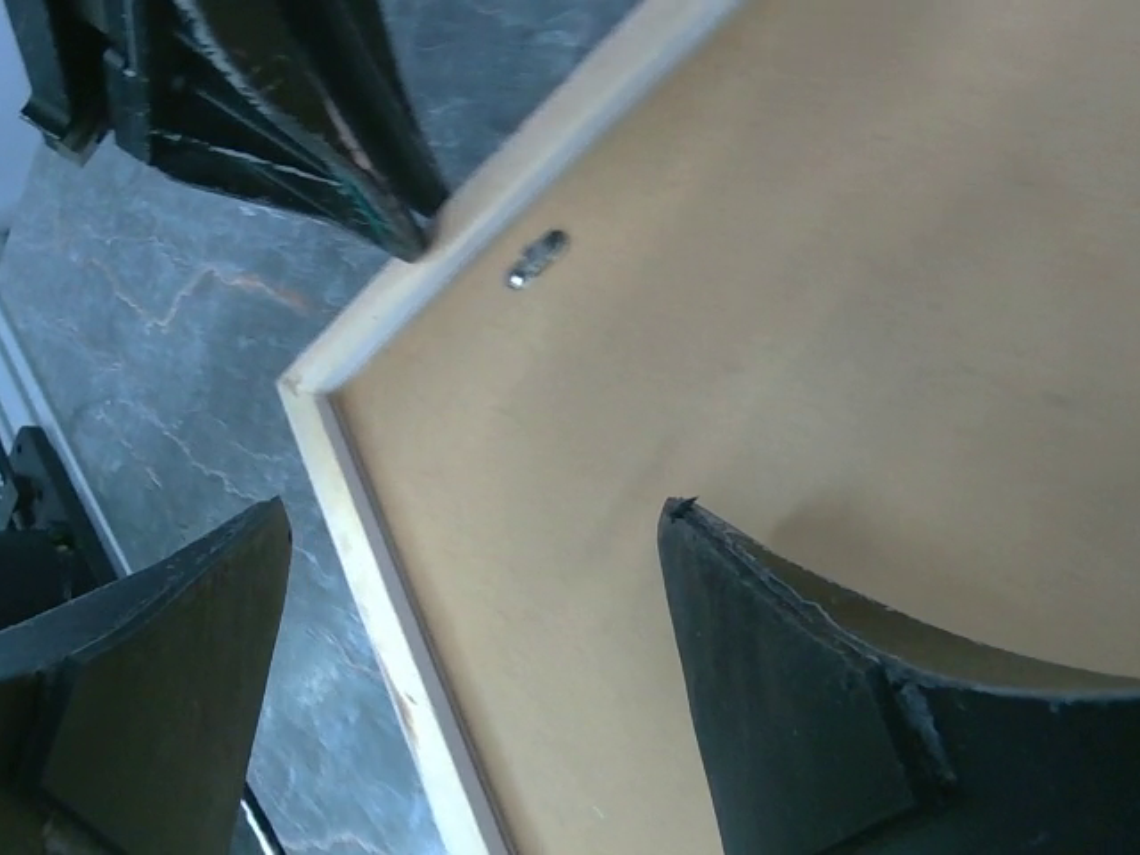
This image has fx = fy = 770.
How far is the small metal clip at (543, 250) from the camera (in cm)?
22.0
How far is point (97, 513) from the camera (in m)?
0.40
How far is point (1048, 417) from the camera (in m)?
0.14
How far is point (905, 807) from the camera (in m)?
0.06
